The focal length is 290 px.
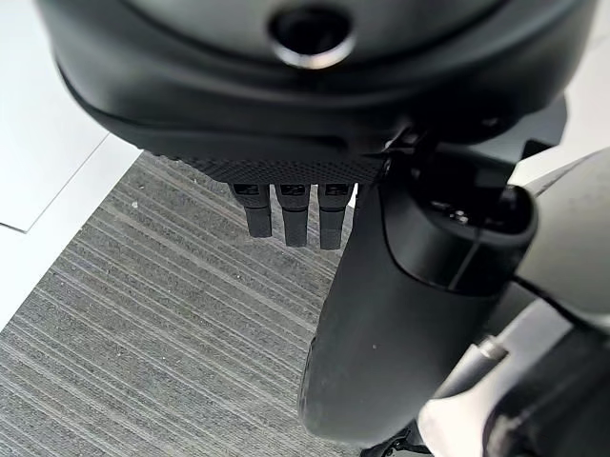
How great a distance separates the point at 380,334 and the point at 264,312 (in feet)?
1.67

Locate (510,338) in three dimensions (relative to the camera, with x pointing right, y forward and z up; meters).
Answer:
(0.049, 0.075, -0.026)

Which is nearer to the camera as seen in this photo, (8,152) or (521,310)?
(521,310)

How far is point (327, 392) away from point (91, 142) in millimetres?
578

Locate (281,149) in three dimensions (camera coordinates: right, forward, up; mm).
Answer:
(-8, 60, 19)

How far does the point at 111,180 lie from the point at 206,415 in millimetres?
470

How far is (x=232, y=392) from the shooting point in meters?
0.52

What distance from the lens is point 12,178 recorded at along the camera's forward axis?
0.39m

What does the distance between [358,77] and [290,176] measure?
40mm

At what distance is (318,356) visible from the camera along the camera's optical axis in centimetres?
8.5

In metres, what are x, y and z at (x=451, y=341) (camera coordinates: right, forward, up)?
(0.028, 0.062, -0.022)

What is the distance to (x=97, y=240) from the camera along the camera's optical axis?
1.759ft

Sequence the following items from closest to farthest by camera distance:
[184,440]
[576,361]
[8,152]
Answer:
1. [576,361]
2. [8,152]
3. [184,440]

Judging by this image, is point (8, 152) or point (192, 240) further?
point (192, 240)

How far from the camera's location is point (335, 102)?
4.8 centimetres

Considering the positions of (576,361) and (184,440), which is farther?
(184,440)

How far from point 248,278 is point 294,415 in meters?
0.26

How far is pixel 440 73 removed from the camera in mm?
43

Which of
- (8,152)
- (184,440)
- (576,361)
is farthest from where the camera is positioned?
(184,440)

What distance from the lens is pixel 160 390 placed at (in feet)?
1.66

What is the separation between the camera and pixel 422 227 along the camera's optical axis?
0.170 feet

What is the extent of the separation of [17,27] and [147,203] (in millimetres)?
304

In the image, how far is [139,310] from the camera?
0.52 meters
